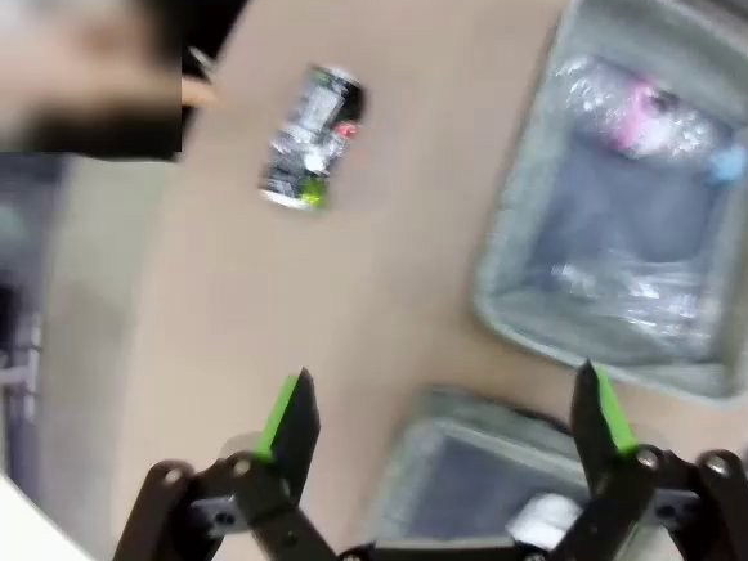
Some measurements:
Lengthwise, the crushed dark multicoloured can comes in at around 4.4in.
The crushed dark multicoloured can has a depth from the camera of 13.4in.
